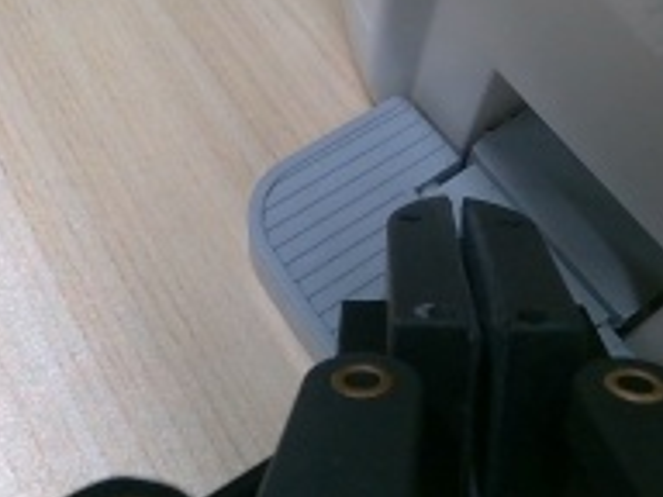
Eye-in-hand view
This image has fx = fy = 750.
So how far is point (419, 29) from point (402, 408)?
a. 2.6 inches
b. 1.6 inches
a. 2.6 inches

Checking: how far is point (81, 229) from my camera right now?
a. 2.9 inches
b. 4.9 inches
c. 8.4 inches
b. 4.9 inches

For this image, is point (495, 478) less than 5.5 inches away from the camera?
a. Yes
b. No
a. Yes

Next, the distance between point (81, 229) and point (495, 478).
a. 3.2 inches
b. 2.0 inches
c. 1.3 inches
a. 3.2 inches

What's the depth of point (402, 408) in this frame?
a. 7.4 inches
b. 2.5 inches
c. 1.5 inches
d. 4.3 inches
b. 2.5 inches

